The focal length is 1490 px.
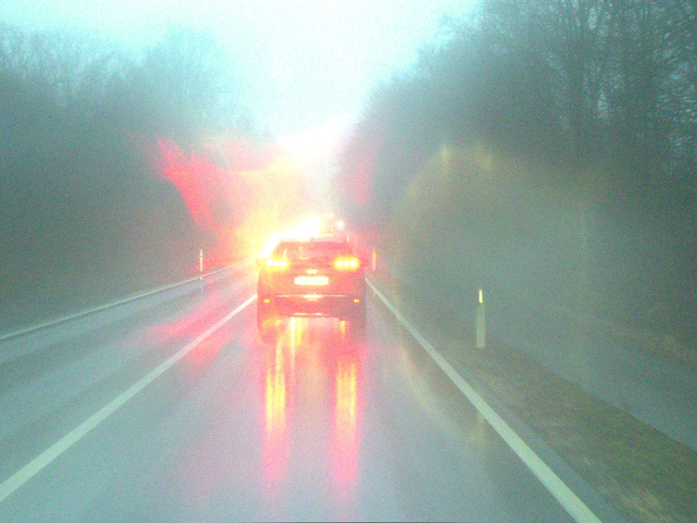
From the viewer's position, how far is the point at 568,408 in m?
13.3

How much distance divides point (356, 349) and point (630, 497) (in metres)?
13.8

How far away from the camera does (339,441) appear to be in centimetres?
2267

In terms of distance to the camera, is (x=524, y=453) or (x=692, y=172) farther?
(x=692, y=172)

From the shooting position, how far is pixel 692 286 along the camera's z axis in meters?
36.0

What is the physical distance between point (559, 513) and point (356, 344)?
46.2 ft

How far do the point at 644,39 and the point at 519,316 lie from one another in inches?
690

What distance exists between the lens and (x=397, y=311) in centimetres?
2273

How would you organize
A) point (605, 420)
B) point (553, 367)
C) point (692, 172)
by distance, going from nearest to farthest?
point (605, 420)
point (553, 367)
point (692, 172)

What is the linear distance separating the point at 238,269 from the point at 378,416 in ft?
10.2

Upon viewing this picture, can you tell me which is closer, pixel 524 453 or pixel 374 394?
pixel 524 453

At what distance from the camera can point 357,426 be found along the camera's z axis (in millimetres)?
22664

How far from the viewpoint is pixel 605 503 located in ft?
28.0

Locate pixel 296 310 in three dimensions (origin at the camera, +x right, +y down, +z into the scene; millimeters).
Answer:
(-783, 730, 22656)

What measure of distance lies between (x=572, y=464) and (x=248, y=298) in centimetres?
1266

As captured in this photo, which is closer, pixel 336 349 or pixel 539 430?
pixel 539 430

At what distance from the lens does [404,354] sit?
22.7 m

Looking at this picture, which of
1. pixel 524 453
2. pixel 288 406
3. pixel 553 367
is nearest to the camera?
pixel 524 453

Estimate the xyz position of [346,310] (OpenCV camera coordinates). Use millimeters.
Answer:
(-28, 739, 22739)

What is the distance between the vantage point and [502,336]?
21122 mm

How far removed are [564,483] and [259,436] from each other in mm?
13524

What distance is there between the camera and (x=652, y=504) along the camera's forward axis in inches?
346

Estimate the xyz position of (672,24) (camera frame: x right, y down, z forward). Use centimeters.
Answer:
(749, -545, 3453)
